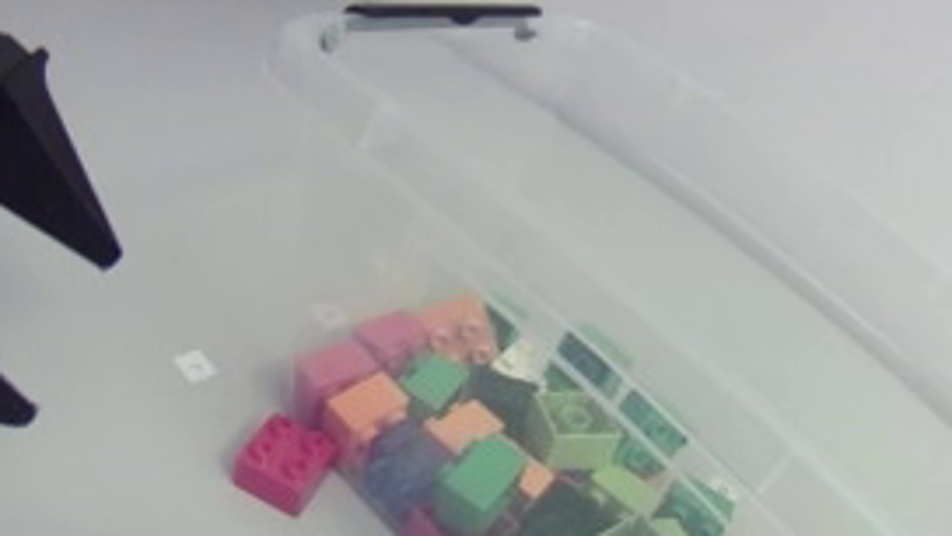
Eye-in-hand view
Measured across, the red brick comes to 1.4 inches.
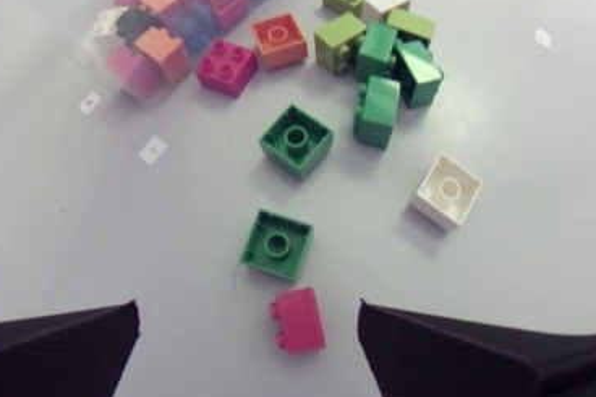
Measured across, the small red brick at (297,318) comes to 0.8 inches.
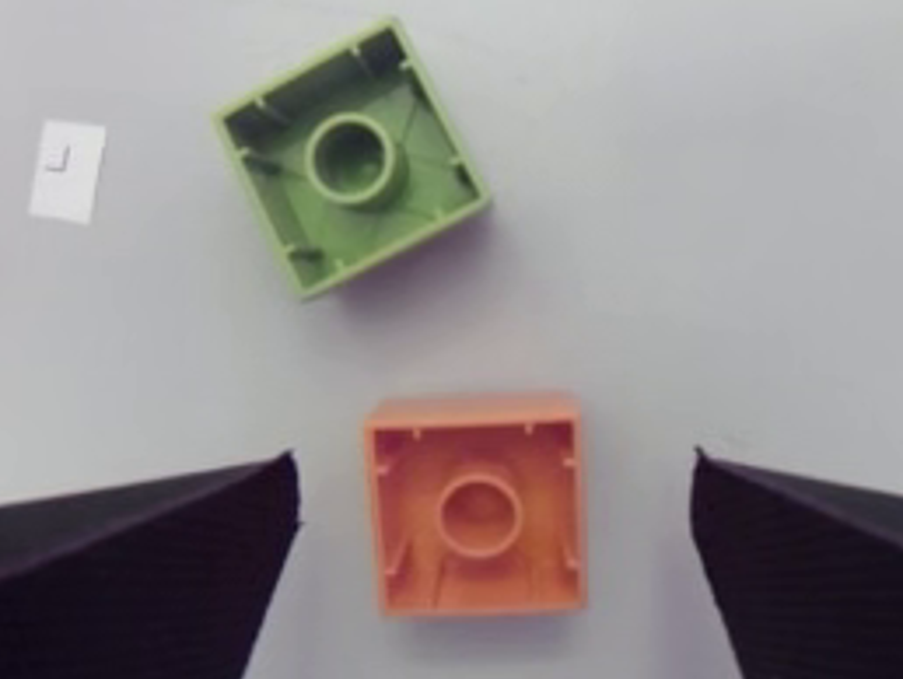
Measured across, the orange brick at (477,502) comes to 1.2 inches.
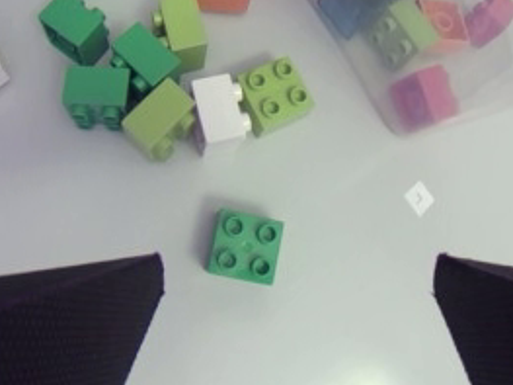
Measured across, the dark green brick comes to 1.2 inches.
